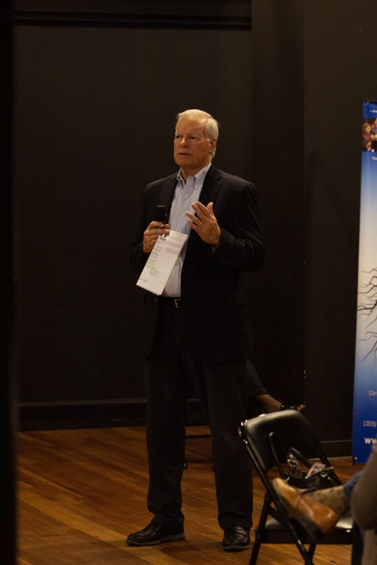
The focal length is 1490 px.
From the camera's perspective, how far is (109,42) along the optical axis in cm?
1161

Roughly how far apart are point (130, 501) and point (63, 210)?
4.20 metres

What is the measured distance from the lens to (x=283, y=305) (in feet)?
32.7

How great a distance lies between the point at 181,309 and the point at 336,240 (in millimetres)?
3607

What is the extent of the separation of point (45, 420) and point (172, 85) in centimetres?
283

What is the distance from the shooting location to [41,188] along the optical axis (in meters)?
11.6

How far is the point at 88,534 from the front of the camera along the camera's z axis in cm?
690

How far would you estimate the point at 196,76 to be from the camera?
1189 cm

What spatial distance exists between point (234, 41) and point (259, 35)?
5.73 feet

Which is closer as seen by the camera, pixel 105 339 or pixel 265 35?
pixel 265 35

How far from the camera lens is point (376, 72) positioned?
9.91m

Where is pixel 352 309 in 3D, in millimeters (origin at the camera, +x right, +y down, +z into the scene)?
(1104, 183, 9980)

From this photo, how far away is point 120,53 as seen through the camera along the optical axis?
459 inches

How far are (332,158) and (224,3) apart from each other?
2.45 m

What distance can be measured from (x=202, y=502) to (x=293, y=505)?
12.0ft

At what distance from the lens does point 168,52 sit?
11780 millimetres

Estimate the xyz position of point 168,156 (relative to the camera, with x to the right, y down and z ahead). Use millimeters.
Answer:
(-164, -1006, 11912)

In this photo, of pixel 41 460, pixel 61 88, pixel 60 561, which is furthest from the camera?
pixel 61 88

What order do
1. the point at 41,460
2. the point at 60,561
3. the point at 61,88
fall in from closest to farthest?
the point at 60,561
the point at 41,460
the point at 61,88

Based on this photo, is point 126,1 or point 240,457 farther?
point 126,1

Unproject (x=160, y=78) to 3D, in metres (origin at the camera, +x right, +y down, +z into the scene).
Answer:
(-0.22, -1.62, 11.79)

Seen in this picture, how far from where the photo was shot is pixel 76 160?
11.7 m
